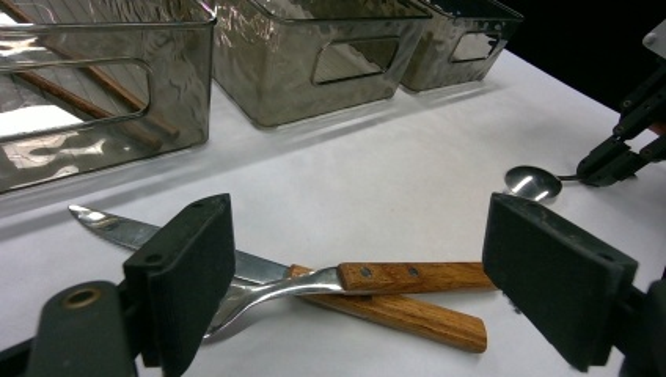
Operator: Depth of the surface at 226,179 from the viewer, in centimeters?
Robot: approx. 19.5 centimeters
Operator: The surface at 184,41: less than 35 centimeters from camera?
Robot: yep
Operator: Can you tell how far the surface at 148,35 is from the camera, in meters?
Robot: approx. 0.143 meters
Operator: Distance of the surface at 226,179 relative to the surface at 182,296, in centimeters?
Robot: approx. 13.5 centimeters
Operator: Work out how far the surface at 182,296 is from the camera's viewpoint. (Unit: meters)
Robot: approx. 0.066 meters
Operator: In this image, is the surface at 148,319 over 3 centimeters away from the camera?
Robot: yep
